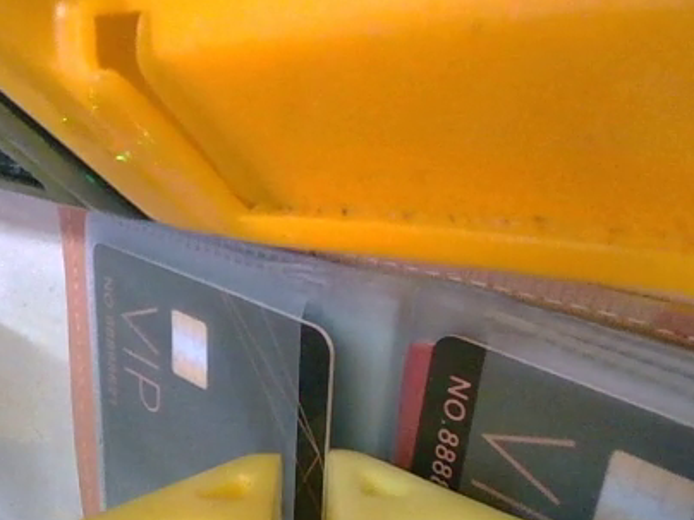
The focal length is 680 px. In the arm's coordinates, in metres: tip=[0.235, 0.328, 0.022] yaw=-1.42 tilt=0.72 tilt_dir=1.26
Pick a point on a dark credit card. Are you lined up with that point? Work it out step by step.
Dark credit card: pixel (203, 366)
Spot straight below the gripper: (331, 471)
Error right in the picture ≈ -0.028 m
Error up in the picture ≈ 0.009 m
Picture right, in the arm's axes = (cos(yaw), sin(yaw)) = (cos(-1.42), sin(-1.42)) = (0.150, -0.989)
Picture up, in the arm's axes = (-sin(yaw), cos(yaw)) = (0.989, 0.150)
Move = error right × picture right + error up × picture up = -0.028 × (0.150, -0.989) + 0.009 × (0.989, 0.150) = (0.005, 0.029) m
Target = tip + move = (0.235, 0.328) + (0.005, 0.029) = (0.240, 0.357) m
Length of the move = √(0.005² + 0.029²) = 0.029 m
Lined up (within 0.02 m)? 0.029 ≥ 0.02, so no
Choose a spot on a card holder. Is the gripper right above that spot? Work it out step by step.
Card holder: pixel (76, 333)
Spot straight below the gripper: (331, 471)
Error right in the picture ≈ -0.069 m
Error up in the picture ≈ 0.006 m
Picture right, in the arm's axes = (cos(yaw), sin(yaw)) = (cos(-1.42), sin(-1.42)) = (0.150, -0.989)
Picture up, in the arm's axes = (-sin(yaw), cos(yaw)) = (0.989, 0.150)
Move = error right × picture right + error up × picture up = -0.069 × (0.150, -0.989) + 0.006 × (0.989, 0.150) = (-0.004, 0.069) m
Target = tip + move = (0.235, 0.328) + (-0.004, 0.069) = (0.231, 0.397) m
Length of the move = √((-0.004)² + 0.069²) = 0.069 m
Lined up (within 0.02 m)? 0.069 ≥ 0.02, so no
